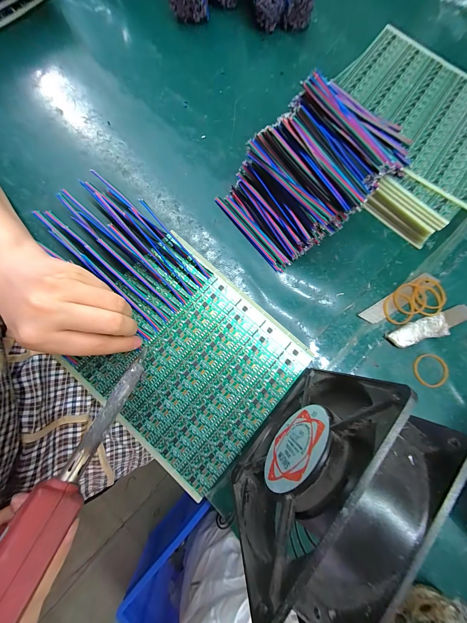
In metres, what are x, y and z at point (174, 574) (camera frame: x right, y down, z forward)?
(-0.196, 0.883, 0.766)

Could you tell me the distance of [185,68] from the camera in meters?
0.285

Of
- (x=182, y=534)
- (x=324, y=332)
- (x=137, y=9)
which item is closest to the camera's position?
(x=324, y=332)

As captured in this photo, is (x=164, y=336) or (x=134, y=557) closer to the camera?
(x=164, y=336)

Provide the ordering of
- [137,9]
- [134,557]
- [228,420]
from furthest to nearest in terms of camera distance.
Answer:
1. [134,557]
2. [137,9]
3. [228,420]

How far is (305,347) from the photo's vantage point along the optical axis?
0.226 m

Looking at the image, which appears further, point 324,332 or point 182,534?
point 182,534

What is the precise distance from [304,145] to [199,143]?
133 millimetres

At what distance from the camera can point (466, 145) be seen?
0.245m

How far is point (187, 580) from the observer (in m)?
0.580

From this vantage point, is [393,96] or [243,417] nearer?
[243,417]

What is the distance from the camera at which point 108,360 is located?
0.704ft

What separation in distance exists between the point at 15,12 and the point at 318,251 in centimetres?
47.5

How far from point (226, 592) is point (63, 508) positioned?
537 mm

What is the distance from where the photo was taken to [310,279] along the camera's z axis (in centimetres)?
24.1

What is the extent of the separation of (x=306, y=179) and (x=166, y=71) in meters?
0.247

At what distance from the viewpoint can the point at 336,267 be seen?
0.808 ft

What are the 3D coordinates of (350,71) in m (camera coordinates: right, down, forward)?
(0.132, -0.272, 0.259)

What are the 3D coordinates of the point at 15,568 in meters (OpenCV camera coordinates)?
(-0.107, 0.126, 0.112)

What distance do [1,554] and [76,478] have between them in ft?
0.122

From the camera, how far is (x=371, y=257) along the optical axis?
24.9 cm

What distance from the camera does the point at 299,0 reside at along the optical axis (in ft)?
0.911

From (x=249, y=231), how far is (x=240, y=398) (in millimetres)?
171
